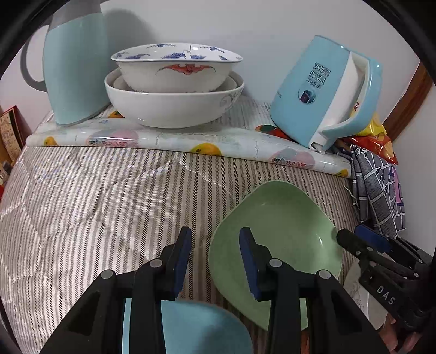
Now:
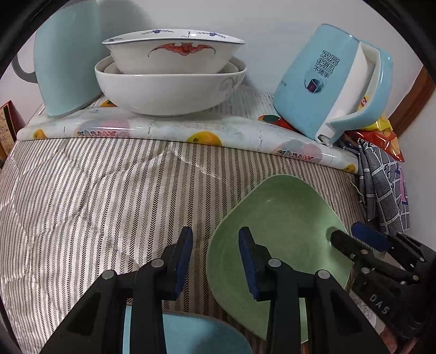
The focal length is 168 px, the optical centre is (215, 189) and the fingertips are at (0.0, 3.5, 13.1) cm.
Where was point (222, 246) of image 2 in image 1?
[223, 245]
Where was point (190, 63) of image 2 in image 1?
[192, 81]
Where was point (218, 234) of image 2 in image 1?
[219, 234]
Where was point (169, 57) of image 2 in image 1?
[174, 76]
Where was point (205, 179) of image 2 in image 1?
[206, 185]
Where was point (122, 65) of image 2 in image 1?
[130, 80]
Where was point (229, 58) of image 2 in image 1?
[228, 73]
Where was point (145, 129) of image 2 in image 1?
[152, 140]
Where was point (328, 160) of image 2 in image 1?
[321, 166]
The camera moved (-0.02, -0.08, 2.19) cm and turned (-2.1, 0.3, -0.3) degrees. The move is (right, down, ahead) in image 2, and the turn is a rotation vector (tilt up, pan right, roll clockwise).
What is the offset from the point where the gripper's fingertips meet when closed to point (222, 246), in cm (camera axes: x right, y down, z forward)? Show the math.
Match in image 1: (223, 245)
Lens distortion: small
Corrected for the turn = (223, 245) rotated by (2.1, -0.3, 0.3) degrees = (222, 238)
Disparity in y = 238 - 246 = -8 px, too small to triangulate
Depth: about 12.5 cm
Right of the camera: about 0.5 cm
Down from the camera: about 4.5 cm
Offset = (right, down, depth) - fingertips = (0.5, 4.5, 12.5) - (0.0, 3.5, 13.1) = (0.5, 1.0, -0.6) cm
Would the fingertips close on that exact spot? yes
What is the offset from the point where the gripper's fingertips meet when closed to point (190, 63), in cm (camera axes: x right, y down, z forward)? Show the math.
Match in image 1: (192, 81)
Lens distortion: too large to triangulate
Depth: about 12.2 cm
Right of the camera: about -2.3 cm
Down from the camera: about -11.6 cm
Offset = (right, down, depth) - fingertips = (-2.3, -11.6, 12.2) - (0.0, 3.5, 13.1) = (-2.3, -15.1, -0.9) cm
Would the fingertips close on that exact spot? no
